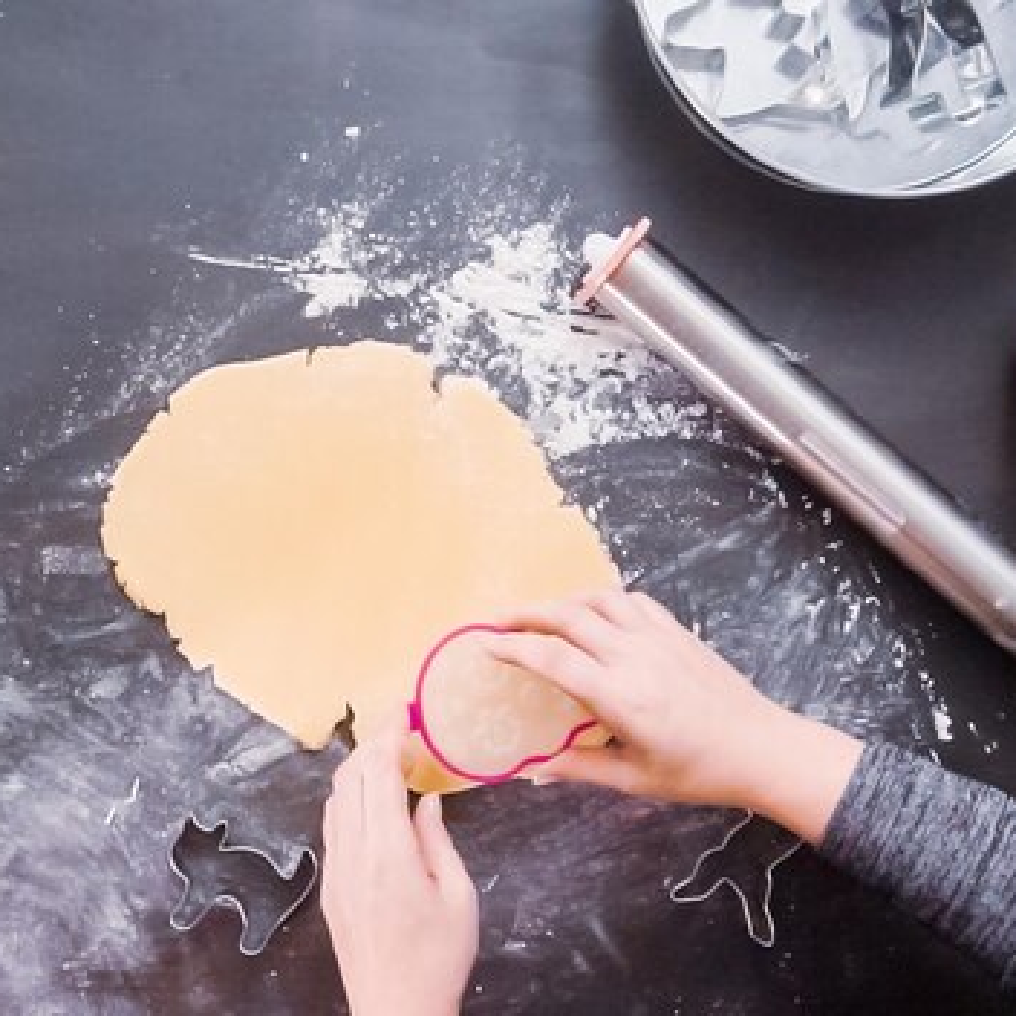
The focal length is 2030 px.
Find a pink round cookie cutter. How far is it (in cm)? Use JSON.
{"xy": [428, 737], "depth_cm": 107.4}
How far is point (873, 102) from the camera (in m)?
1.116
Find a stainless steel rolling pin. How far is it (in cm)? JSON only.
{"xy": [861, 474], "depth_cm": 111.8}
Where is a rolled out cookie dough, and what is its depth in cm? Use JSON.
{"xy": [339, 532], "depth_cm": 113.8}
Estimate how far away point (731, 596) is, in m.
1.158
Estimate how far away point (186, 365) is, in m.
1.144
